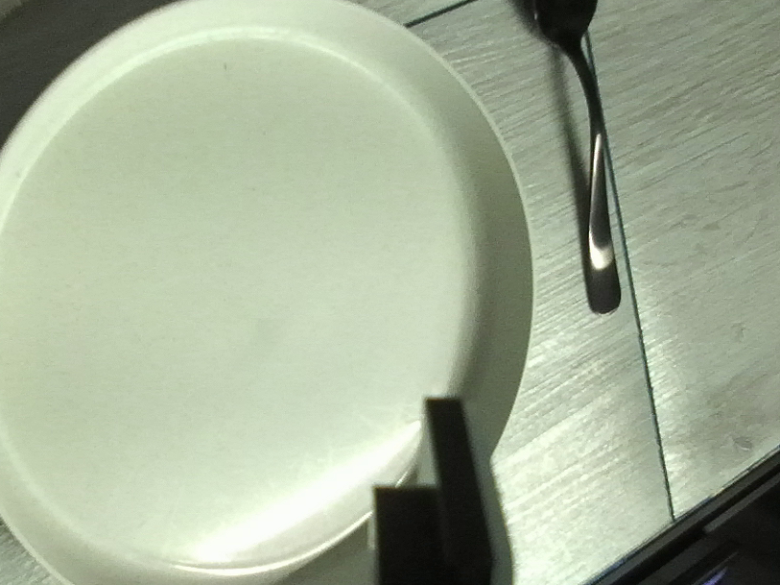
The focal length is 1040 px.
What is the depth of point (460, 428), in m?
0.134
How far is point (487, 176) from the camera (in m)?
0.447
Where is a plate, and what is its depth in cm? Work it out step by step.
Position in the image: (246, 268)
Edge pixels: (26, 546), (446, 64)
Size in pixels = √((446 − 26)² + (546 − 64)²) = 639 px
True size ≈ 25.0 cm
Depth = focal length × true size ÷ size in pixels = 1040 × 25.0 ÷ 639 = 40.7 cm
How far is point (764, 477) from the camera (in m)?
0.620
